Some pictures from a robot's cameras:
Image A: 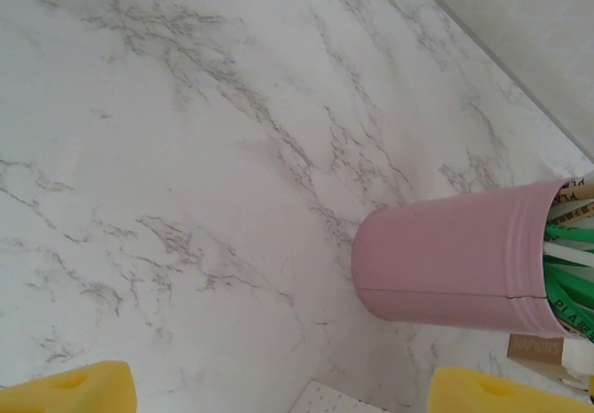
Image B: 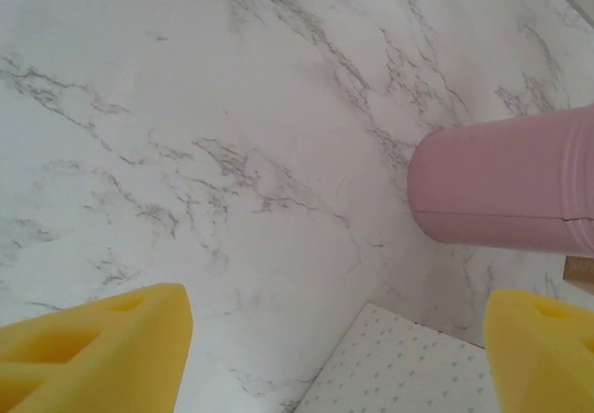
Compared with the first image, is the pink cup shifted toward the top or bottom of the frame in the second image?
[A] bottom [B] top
[B] top
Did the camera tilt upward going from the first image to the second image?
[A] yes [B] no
[B] no
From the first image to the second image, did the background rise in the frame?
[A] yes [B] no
[A] yes
